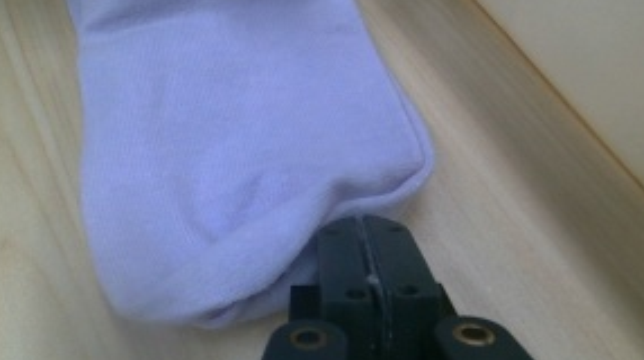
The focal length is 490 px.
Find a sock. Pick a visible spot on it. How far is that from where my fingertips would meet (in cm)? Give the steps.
Where the fingertips would meet: pixel (355, 257), depth ≈ 11.2 cm
Sock: pixel (255, 133), depth ≈ 11.4 cm
Ahead = object depth − fingertip depth = 11.4 − 11.2 = 0.2 cm
Right of the fingertips ≈ -2.3 cm
Down from the fingertips ≈ -2.9 cm
Straight-line distance = √(ahead² + right² + down²) = √(0.2² + (-2.3)² + (-2.9)²) = 3.7 cm
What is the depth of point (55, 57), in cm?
14.8
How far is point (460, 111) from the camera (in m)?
0.136
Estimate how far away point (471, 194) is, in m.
0.124
